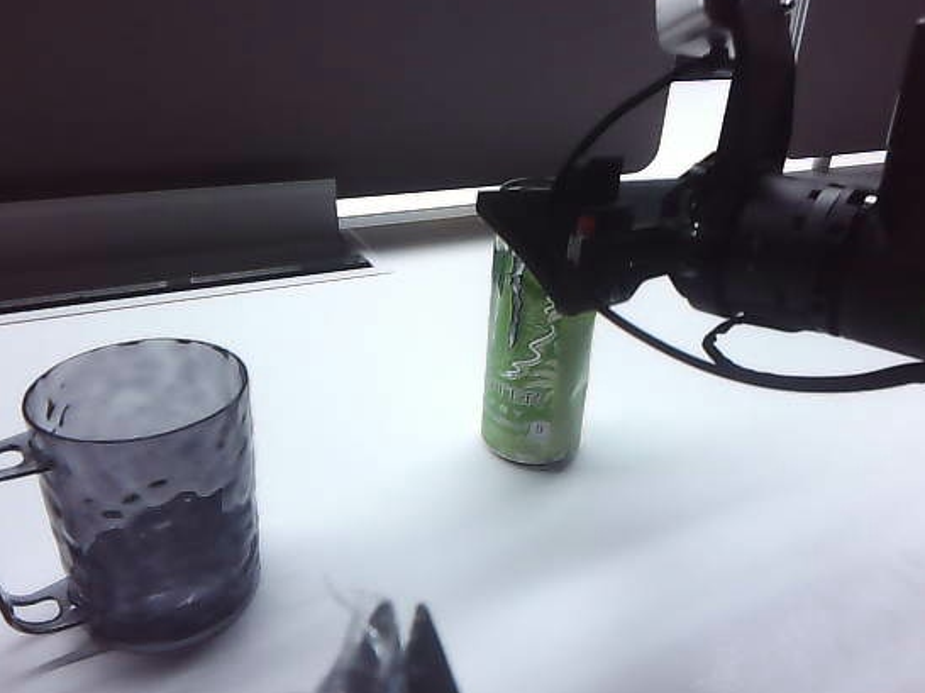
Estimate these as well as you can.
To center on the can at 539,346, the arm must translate right.
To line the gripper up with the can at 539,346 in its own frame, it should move 3.9 cm to the right and 11.3 cm down.
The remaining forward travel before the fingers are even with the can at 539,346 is 26.4 cm.
